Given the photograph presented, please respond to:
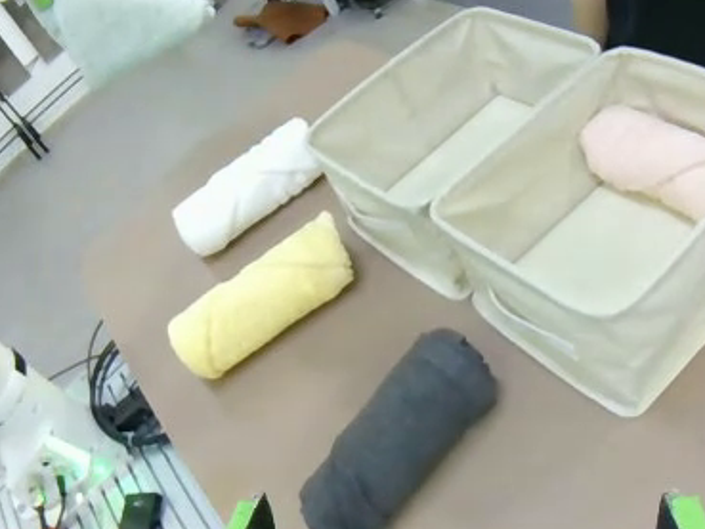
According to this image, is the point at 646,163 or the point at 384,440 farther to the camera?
the point at 646,163

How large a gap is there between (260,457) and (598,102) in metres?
0.503

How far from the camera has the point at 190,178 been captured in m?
1.082

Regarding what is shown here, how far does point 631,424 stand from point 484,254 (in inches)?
7.57

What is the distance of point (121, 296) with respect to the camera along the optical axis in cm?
97.1

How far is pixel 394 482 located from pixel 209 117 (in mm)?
2807

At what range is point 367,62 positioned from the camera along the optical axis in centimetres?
108.6

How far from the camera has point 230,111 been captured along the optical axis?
3.075 m

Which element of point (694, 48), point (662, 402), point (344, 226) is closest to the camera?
point (662, 402)

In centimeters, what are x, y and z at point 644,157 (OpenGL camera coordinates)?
(28.1, 10.9, -62.9)

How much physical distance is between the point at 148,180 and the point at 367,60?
2117mm

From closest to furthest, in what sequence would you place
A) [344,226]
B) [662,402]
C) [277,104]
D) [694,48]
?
1. [662,402]
2. [694,48]
3. [344,226]
4. [277,104]

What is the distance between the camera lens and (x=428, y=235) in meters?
0.644

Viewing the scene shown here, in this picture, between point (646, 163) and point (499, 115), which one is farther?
point (499, 115)

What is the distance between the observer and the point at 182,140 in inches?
122.18

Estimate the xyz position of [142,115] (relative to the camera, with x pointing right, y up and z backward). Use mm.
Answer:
(-1117, 787, -3512)

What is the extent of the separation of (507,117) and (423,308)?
0.967 feet

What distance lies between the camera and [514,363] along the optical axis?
0.629 meters

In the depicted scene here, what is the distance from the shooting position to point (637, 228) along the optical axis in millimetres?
662

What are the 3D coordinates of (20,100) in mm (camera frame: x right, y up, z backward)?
(-2045, 1015, -3850)

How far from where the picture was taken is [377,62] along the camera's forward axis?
1.073 metres

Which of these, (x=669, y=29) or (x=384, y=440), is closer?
(x=384, y=440)

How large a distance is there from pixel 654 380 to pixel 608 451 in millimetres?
71
